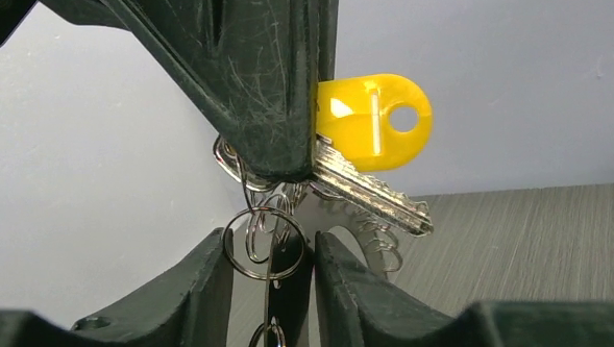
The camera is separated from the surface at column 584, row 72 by 58.3 cm.
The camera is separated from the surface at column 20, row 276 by 63.6 cm.
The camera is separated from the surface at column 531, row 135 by 65.2 cm.
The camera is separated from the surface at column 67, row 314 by 68.2 cm.
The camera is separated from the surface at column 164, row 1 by 10.6 cm.
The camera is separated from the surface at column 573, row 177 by 64.8 cm.
